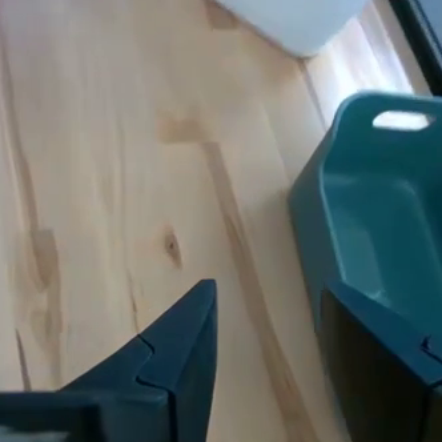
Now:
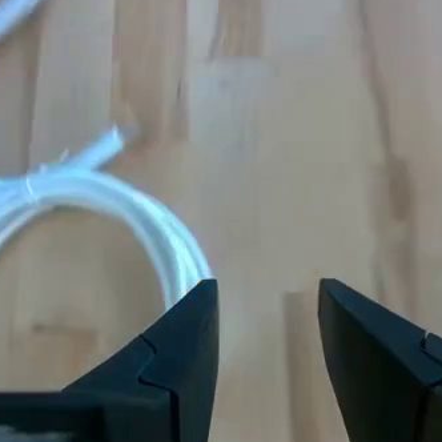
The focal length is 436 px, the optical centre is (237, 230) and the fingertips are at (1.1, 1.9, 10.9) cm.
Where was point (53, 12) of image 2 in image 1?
out of view
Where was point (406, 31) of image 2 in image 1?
[51, 108]
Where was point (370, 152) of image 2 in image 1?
[13, 223]
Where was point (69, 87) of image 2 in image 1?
out of view
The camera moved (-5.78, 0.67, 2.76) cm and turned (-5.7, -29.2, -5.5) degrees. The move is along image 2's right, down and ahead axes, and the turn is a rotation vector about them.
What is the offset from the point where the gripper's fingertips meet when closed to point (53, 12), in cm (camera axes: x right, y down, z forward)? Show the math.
In image 1: out of view, so can't triangulate
Depth: about 25.5 cm
Right of the camera: about -10.9 cm
Down from the camera: about -12.9 cm
Offset = (right, down, depth) - fingertips = (-10.9, -12.9, 25.5) - (1.1, 1.9, 10.9) = (-12.0, -14.8, 14.6) cm
Between the fingers? no
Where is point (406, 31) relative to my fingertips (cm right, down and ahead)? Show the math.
In image 1: (51, 108)
Lens distortion: small
With the camera's turn undone = (51, 108) rotated by (5.7, 29.2, 5.5) degrees = (295, 63)
Disparity in x = 295 - 406 = -111 px
Pixels from centre = 295 - 237 = 58 px
Depth = (focal length * move right - pixels from centre * move ahead) / disparity = (436 * (-5.78) - 58 * 2.76) / (-111) = (-2520.08 - 160.08) / (-111) = -2680.16 / (-111) = 24.1 cm
Right of the camera: about 9.5 cm
Down from the camera: about -11.1 cm
Offset = (right, down, depth) - fingertips = (9.5, -11.1, 24.1) - (1.1, 1.9, 10.9) = (8.4, -13.0, 13.2) cm
Between the fingers? no
